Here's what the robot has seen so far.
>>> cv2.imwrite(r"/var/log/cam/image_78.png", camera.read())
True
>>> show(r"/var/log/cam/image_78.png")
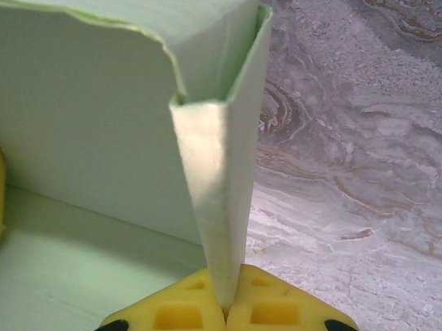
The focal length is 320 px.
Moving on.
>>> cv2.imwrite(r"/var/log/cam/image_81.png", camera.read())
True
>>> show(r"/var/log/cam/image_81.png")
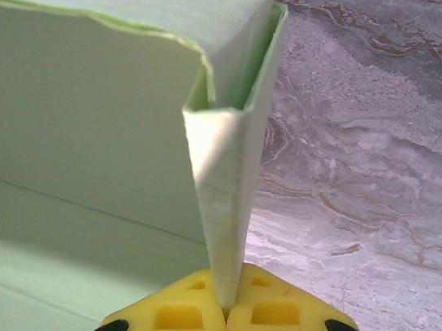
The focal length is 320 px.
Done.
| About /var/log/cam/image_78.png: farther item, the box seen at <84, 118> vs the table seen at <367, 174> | table |
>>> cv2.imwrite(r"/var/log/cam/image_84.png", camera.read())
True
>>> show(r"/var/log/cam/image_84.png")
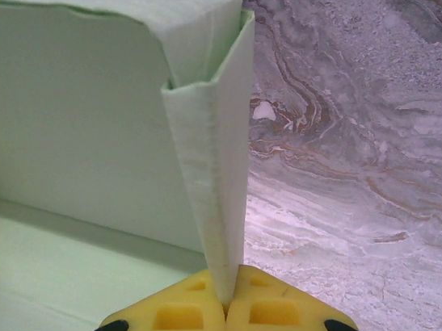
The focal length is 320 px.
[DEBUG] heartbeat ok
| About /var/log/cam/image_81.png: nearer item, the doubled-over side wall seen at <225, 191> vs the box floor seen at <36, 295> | doubled-over side wall |
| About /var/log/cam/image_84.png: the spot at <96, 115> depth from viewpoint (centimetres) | 10.7 |
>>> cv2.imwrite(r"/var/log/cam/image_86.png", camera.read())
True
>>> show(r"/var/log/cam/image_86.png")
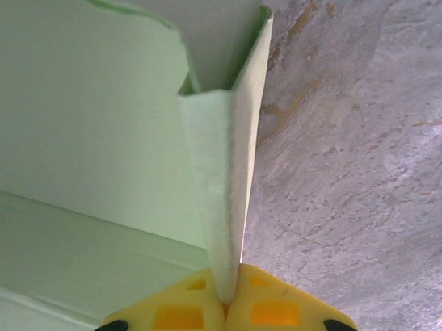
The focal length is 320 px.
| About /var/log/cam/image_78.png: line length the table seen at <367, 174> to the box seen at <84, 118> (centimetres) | 22.2 |
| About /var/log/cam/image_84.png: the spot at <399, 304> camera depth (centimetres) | 23.5 |
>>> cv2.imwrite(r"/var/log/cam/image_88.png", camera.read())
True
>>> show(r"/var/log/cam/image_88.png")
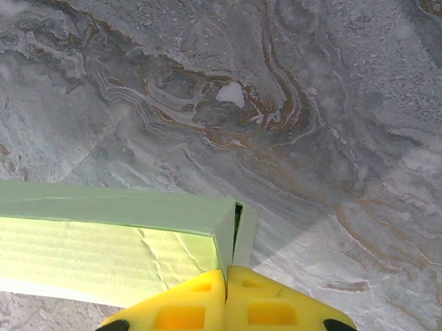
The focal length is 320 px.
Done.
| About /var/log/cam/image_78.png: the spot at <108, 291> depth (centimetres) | 12.4 |
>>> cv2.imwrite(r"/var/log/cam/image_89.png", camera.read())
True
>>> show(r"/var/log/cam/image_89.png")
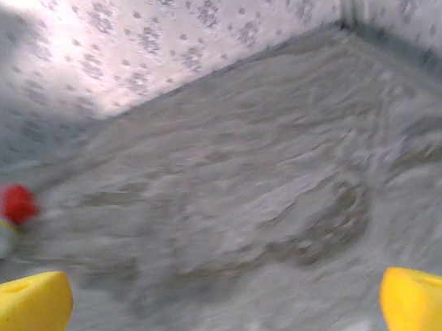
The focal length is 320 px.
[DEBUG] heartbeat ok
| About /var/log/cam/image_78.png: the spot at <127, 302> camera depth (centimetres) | 12.1 |
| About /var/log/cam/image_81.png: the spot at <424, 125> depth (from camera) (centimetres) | 24.8 |
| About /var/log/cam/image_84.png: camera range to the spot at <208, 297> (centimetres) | 7.3 |
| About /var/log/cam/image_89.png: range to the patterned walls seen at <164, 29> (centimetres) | 56.4 |
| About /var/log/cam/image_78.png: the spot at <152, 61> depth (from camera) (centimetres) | 8.9 |
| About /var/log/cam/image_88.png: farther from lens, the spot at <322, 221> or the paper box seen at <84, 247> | spot at <322, 221> |
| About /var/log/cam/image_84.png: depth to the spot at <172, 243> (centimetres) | 13.5 |
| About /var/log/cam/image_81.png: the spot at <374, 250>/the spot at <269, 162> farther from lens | spot at <269, 162> |
